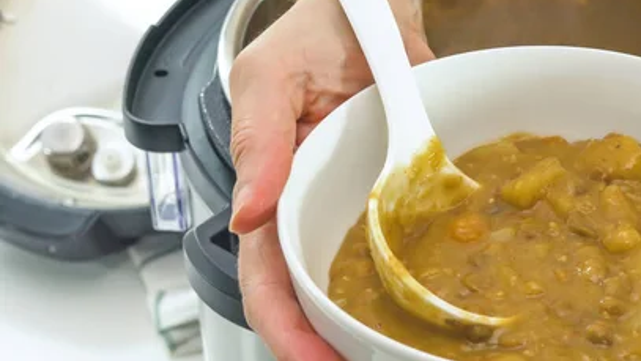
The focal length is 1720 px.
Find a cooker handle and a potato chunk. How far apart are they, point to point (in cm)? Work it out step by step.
Cooker handle: at (216, 267), depth ≈ 61.0 cm
Potato chunk: at (616, 160), depth ≈ 61.7 cm
Gap in the image plane ≈ 14.7 cm
Depth gap = 61.7 - 61.0 = 0.7 cm
Total distance = sqrt(gap in the image plane^2 + depth gap^2) = sqrt(14.7^2 + 0.7^2) = 14.7 cm
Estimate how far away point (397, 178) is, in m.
0.608
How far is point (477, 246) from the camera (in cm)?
58.8
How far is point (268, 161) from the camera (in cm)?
58.5
